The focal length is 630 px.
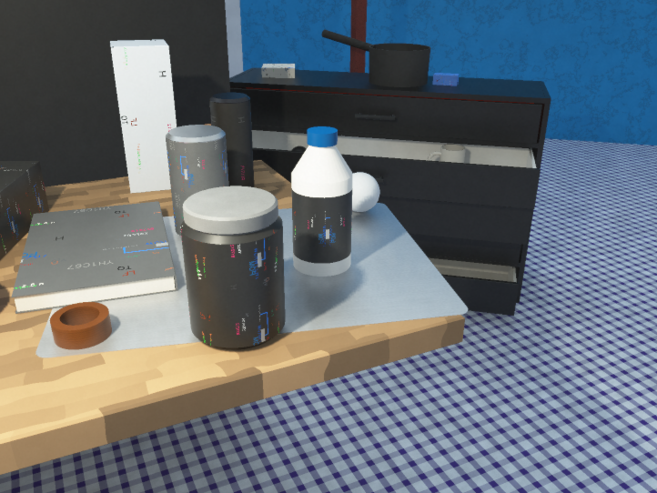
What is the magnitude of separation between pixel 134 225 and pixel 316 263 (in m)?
0.230

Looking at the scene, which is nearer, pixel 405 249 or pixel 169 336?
pixel 169 336

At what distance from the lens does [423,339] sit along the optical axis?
56.5 centimetres

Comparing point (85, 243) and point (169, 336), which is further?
point (85, 243)

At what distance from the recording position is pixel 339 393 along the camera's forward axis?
144.5cm

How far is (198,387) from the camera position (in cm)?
48.1

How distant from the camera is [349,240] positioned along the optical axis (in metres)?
0.653

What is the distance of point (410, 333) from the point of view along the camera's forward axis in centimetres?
55.5

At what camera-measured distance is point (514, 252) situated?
1.758 metres

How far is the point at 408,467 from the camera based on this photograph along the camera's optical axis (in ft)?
4.042

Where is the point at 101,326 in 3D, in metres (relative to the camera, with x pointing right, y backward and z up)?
(-0.192, -0.530, -0.068)

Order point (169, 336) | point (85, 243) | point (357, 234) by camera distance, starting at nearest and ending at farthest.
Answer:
point (169, 336) < point (85, 243) < point (357, 234)

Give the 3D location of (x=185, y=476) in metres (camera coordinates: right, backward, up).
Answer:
(-0.278, -1.211, -0.445)

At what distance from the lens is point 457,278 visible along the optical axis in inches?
68.10

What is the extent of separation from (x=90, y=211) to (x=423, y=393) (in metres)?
0.935

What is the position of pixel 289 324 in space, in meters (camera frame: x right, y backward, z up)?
(-0.035, -0.563, -0.070)

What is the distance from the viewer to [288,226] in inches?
30.32

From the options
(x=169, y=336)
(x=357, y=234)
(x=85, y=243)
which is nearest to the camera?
(x=169, y=336)

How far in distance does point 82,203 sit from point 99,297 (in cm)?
28.5

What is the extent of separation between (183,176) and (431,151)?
46.89 inches

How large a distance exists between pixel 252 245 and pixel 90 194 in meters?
0.477

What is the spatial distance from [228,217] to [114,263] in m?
0.215
